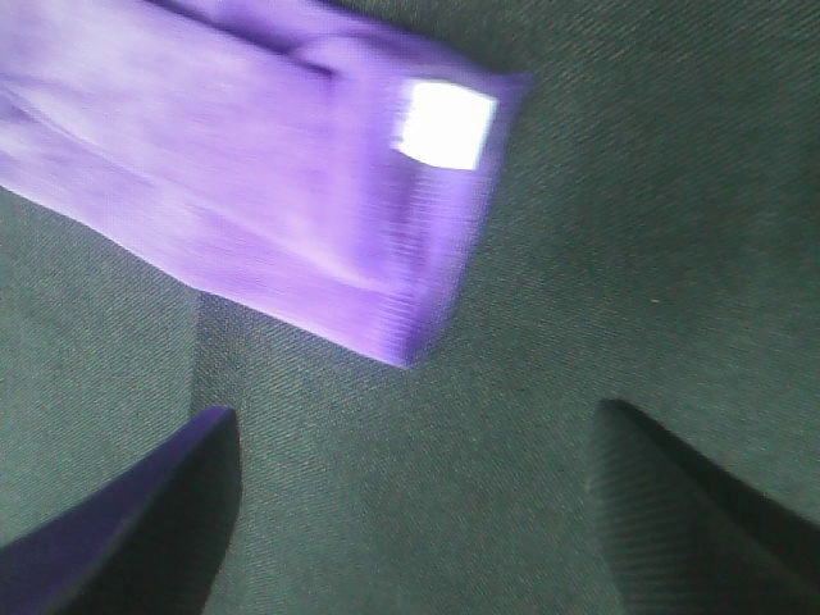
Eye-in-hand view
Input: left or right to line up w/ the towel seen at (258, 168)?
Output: Left!
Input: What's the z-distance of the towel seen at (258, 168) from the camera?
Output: I'd say 0.232 m.
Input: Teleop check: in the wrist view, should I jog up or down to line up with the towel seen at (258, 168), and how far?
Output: You need 0.029 m up.
